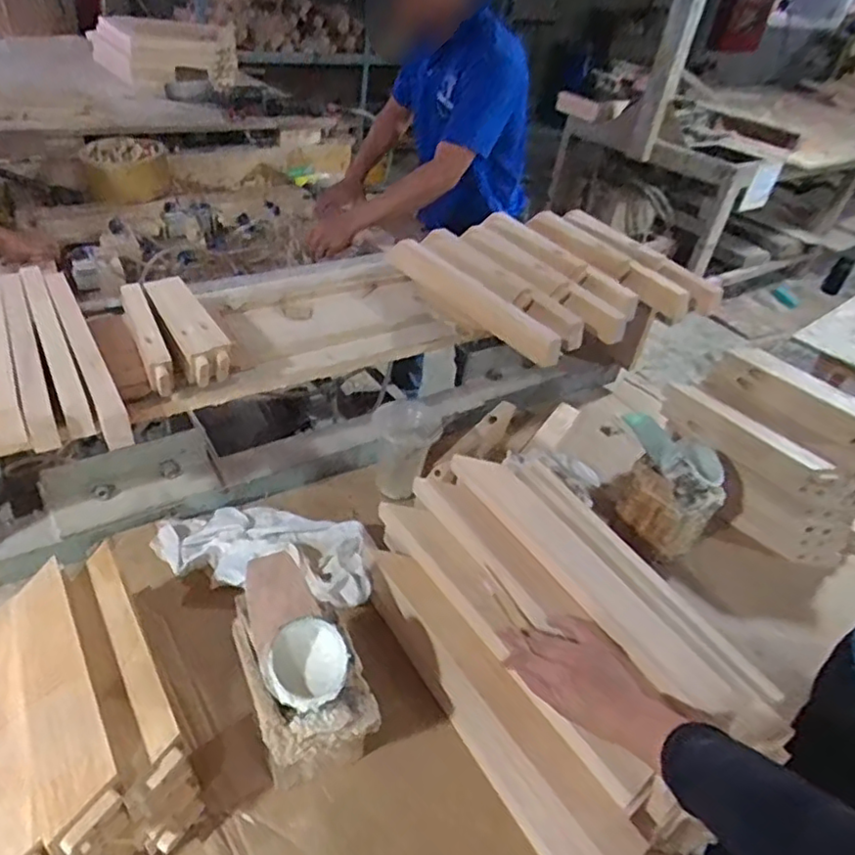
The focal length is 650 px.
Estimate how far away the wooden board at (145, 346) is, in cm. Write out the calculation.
Opposite edges: (127, 284), (170, 395)
True size ≈ 16.9 cm
Size in pixels = √((170 − 127)² + (395 − 284)²) = 119 px
Depth = focal length × true size ÷ size in pixels = 650 × 16.9 ÷ 119 = 92.3 cm
